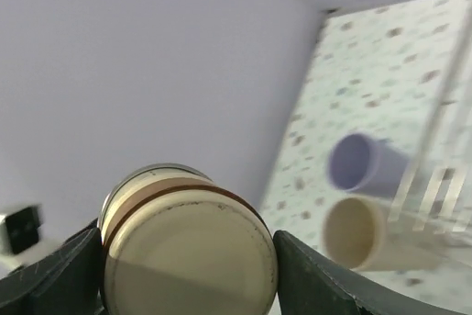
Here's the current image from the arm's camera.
Q1. Camera distance of the beige cup located at <359, 240>? A rough figure will do.
A1. approx. 44 centimetres

Q2. need width of the beige cup located at <359, 240>
A rough figure will do.
A2. approx. 7 centimetres

Q3. Next: overall length of the beige cup located at <359, 240>. A rough figure will do.
A3. approx. 13 centimetres

